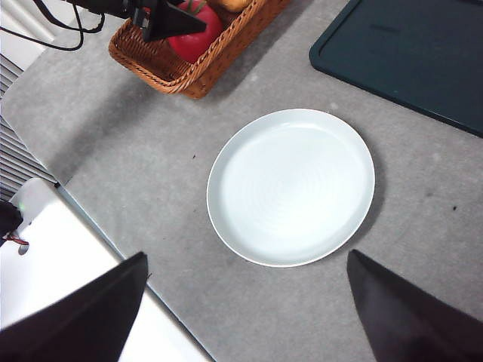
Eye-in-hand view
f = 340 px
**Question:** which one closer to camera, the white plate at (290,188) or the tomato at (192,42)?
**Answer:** the white plate

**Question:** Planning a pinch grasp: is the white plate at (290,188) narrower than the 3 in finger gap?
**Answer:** no

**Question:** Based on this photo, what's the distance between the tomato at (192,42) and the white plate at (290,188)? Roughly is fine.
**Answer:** 25 cm

